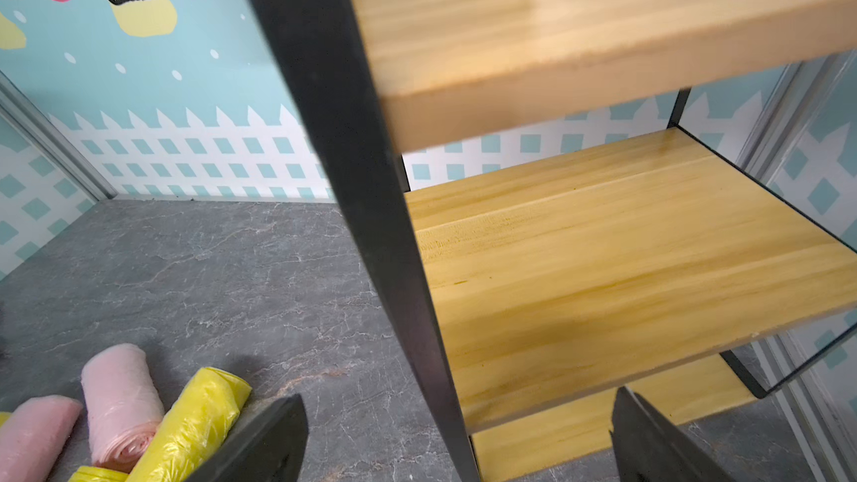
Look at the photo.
the pink roll near (125, 407) forward separation from the jaw tips along the tool axis (centimetres): 16.9
the yellow roll near (201, 418) fingertip range (centimetres): 36.8
left/right shift for the pink roll near (125, 407) (centimetres; count right as positive): -34.3
